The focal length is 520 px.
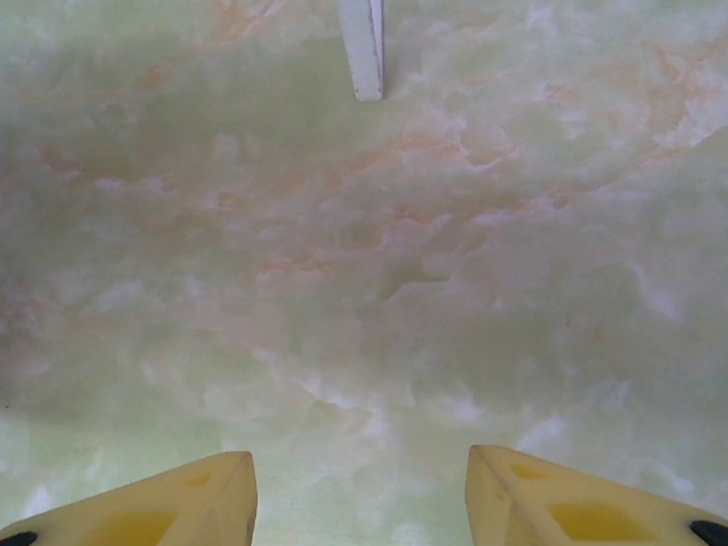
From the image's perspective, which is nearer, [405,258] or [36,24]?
[405,258]

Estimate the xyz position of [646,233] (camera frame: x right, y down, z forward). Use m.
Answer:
(0.116, -0.016, 0.214)

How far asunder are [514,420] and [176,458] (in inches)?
5.44

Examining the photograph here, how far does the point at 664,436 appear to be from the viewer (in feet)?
0.65

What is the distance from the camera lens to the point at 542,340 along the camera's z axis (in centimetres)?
20.8

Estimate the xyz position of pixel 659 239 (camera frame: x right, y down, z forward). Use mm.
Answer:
(121, -14, 213)

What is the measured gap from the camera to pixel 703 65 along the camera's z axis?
0.23 m

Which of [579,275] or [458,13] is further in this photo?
[458,13]

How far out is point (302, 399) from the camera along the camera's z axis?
212mm

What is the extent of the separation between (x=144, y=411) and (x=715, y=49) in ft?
0.96

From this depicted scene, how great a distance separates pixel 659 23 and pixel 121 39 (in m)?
0.26

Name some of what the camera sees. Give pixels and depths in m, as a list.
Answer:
- white shelf leg [359,17]: 0.180 m

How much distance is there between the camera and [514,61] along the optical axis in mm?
236

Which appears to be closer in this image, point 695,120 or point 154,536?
point 154,536

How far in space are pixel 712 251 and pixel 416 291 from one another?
12.0cm

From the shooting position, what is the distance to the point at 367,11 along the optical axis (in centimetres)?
17.7

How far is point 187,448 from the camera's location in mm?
212

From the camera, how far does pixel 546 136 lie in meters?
0.23
